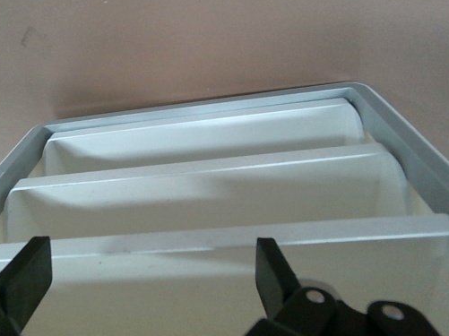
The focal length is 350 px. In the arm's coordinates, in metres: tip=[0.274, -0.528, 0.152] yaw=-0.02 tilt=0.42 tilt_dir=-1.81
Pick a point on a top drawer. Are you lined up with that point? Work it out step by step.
Top drawer: pixel (201, 264)
Going straight down, the gripper lands at: (155, 247)
Gap right in the image ≈ 0.022 m
Gap up in the image ≈ -0.009 m
Image right, in the arm's axes = (cos(yaw), sin(yaw)) = (cos(-0.02), sin(-0.02)) = (1.000, -0.020)
Image up, in the arm's axes = (-sin(yaw), cos(yaw)) = (0.020, 1.000)
Move = gap right × image right + gap up × image up = 0.022 × (1.000, -0.020) + (-0.009) × (0.020, 1.000) = (0.022, -0.009) m
New position = tip + move = (0.274, -0.528) + (0.022, -0.009) = (0.296, -0.537) m
Length of the move = √(0.022² + (-0.009)²) = 0.024 m
Lined up (within 0.02 m)? 0.024 ≥ 0.02, so no
